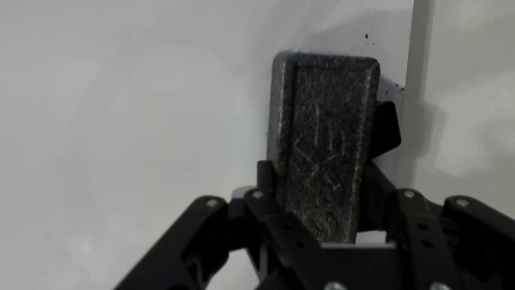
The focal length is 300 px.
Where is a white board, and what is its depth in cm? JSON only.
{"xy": [140, 101], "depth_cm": 15.9}
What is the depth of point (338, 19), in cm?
19.3
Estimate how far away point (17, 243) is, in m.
0.150
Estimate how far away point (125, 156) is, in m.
0.161
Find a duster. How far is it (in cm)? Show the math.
Location: (329, 112)
Endpoints: (267, 143), (368, 151)
Span in pixels = √((368 - 267)² + (151 - 143)²) = 101 px
Real span ≈ 5.6 cm
Depth = focal length × real span / span in pixels = 300 × 5.6 / 101 = 16.6 cm
